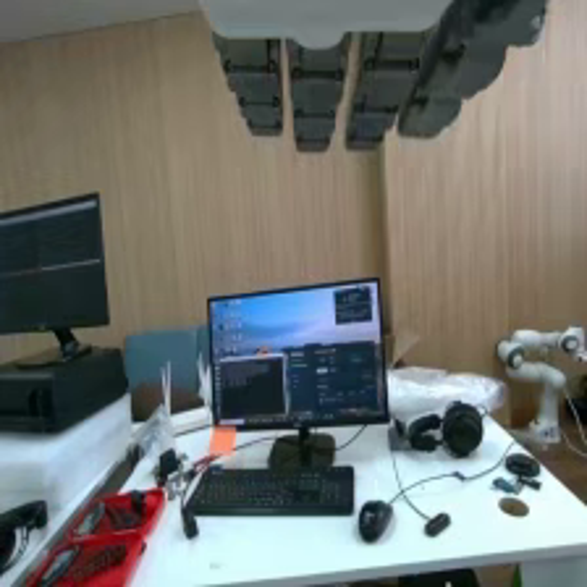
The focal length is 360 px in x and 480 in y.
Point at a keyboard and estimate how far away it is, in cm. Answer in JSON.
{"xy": [328, 491], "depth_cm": 92.0}
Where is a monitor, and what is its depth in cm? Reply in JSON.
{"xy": [302, 360], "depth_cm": 109.1}
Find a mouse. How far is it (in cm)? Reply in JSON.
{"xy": [376, 517], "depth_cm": 79.3}
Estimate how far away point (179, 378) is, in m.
2.54
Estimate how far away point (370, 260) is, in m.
2.82
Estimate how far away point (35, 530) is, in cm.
93.2
